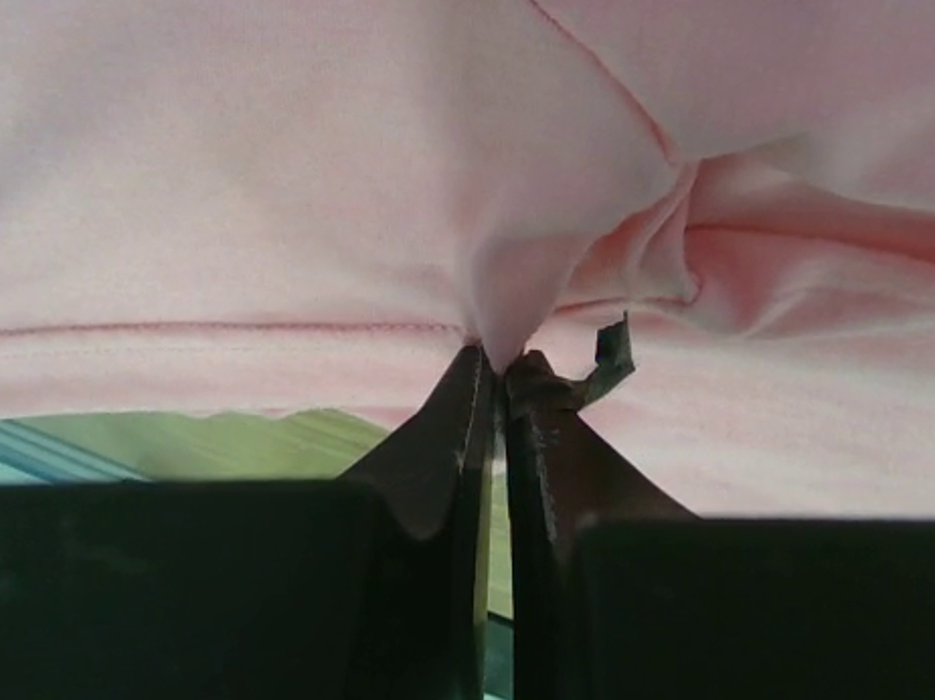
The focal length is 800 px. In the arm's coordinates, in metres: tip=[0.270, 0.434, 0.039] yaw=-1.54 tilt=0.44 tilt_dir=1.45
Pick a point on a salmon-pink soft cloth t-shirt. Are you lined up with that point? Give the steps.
Salmon-pink soft cloth t-shirt: at (278, 92)
Where the gripper would land: (502, 363)
Gap right in the image ≈ -0.036 m
Gap up in the image ≈ 0.051 m
Image right, in the arm's axes = (cos(yaw), sin(yaw)) = (cos(-1.54), sin(-1.54)) = (0.031, -1.000)
Image up, in the arm's axes = (-sin(yaw), cos(yaw)) = (1.000, 0.031)
Move = gap right * image right + gap up * image up = -0.036 * (0.031, -1.000) + 0.051 * (1.000, 0.031) = (0.050, 0.038) m
New position = tip + move = (0.270, 0.434) + (0.050, 0.038) = (0.320, 0.472) m
Distance to move = sqrt(0.050^2 + 0.038^2) = 0.063 m
Lined up (within 0.02 m)? 0.063 >= 0.02, so no
